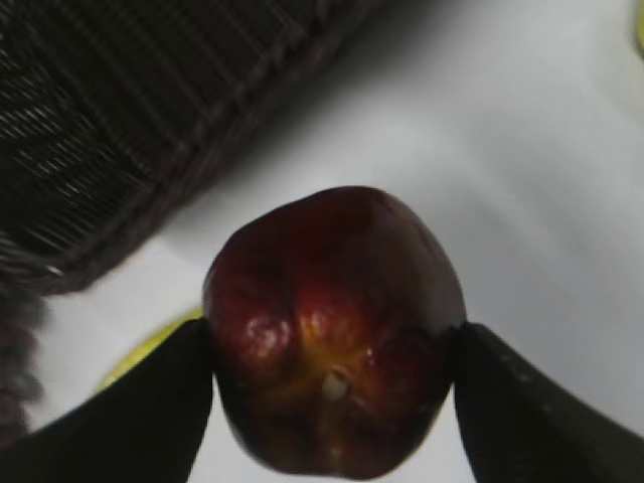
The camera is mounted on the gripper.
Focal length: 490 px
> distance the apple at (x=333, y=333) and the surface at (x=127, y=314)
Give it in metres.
About 0.278 metres, straight-line.
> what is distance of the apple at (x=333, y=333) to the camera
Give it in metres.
About 0.099 metres.
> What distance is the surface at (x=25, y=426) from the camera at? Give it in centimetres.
Roughly 36.2 centimetres from the viewpoint.
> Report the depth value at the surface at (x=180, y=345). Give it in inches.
Close to 4.0 inches.
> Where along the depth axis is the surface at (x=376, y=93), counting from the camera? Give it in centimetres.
Approximately 30.0 centimetres.
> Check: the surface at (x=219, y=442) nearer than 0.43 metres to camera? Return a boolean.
true
